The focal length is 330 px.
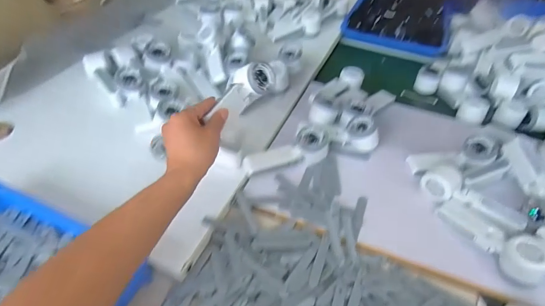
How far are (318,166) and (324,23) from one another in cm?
56.9

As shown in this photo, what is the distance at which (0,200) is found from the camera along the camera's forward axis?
530 millimetres

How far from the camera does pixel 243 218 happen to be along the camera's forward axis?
572mm

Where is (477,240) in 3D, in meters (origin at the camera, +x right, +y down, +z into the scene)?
(0.328, 0.140, 0.514)

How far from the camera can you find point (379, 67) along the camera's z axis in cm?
95.6

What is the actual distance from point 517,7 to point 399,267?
171.7cm

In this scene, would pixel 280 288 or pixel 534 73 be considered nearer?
pixel 280 288

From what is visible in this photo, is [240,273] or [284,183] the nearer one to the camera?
[240,273]

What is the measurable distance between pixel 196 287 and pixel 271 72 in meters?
0.37

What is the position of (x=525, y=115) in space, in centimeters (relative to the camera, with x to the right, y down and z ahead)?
(57.1, -8.5, 71.9)

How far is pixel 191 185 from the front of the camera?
0.41m

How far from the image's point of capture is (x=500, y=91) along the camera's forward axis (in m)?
0.76

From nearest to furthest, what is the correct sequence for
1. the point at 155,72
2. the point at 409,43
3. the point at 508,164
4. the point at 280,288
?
the point at 280,288
the point at 508,164
the point at 155,72
the point at 409,43

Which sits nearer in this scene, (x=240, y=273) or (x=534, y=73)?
(x=240, y=273)

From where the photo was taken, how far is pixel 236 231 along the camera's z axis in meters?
0.55

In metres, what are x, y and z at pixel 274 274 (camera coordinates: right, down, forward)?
(0.004, 0.181, 0.496)

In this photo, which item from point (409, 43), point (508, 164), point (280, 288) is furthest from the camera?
point (409, 43)

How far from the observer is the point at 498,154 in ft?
1.97

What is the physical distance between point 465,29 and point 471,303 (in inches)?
29.65

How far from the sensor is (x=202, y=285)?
0.49m

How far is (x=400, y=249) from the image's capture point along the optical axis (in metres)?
0.70

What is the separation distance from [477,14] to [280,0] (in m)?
0.61

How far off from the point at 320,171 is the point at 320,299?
0.783ft
